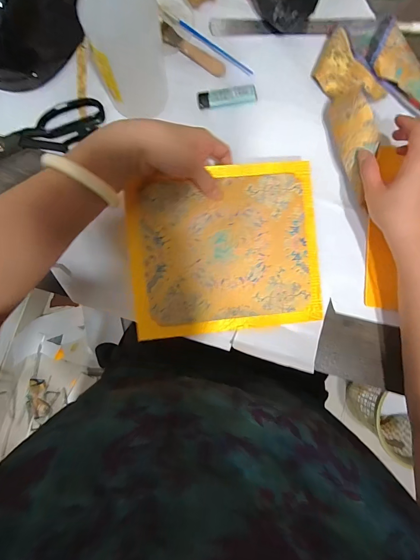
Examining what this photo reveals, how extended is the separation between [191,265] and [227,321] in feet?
0.269

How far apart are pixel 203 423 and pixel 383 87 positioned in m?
0.498

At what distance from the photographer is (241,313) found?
0.377m

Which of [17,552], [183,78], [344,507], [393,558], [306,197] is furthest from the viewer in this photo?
[183,78]

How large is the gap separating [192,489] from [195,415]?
2.37 inches

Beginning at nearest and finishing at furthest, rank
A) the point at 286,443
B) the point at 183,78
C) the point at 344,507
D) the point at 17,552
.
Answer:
the point at 17,552 → the point at 344,507 → the point at 286,443 → the point at 183,78

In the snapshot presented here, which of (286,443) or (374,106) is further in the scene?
(374,106)

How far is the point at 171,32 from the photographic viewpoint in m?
0.433

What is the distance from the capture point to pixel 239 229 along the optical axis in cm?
37.9

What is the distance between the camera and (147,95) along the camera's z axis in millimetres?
389

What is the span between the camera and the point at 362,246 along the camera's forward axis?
40.2 centimetres

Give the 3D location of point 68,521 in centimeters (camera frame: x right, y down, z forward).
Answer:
(-7.7, 13.2, 16.3)

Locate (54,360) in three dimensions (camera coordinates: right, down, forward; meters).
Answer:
(-0.528, 0.274, 1.037)

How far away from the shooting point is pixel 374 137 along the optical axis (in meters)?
0.382

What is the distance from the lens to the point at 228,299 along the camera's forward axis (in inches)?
14.80

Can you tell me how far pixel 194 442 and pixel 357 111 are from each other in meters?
0.412

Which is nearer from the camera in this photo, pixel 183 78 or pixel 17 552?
pixel 17 552

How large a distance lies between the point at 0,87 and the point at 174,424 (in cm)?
49.1

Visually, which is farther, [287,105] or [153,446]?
[287,105]

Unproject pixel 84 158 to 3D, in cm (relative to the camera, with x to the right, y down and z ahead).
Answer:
(-12.0, -11.7, 30.0)

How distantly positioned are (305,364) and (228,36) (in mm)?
472

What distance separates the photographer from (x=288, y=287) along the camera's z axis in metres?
0.381

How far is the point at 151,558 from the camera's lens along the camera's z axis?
14.2 cm
